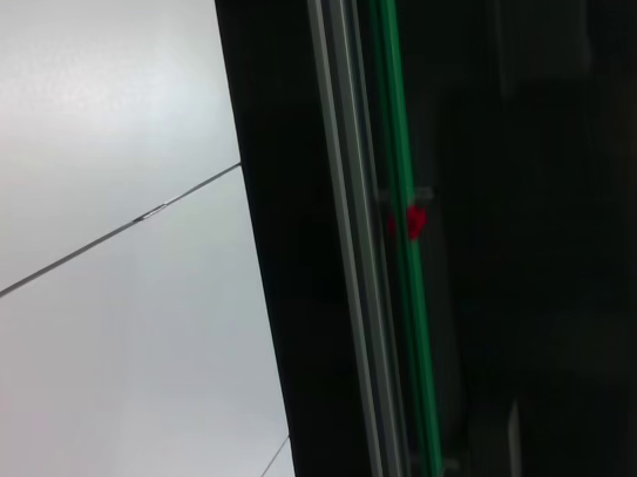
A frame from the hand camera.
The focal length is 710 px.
Query: What's the distance between pixel column 454, row 427 and pixel column 529, row 260? (Unit: m) Round it.
Result: 0.6 metres
Query: At what distance from the camera does pixel column 441, row 277 appear? (Unit: m) Round it.
Result: 2.4 metres
Query: Estimate depth: pixel column 359, row 413. (Unit: m) Round it.
Result: 2.4 metres
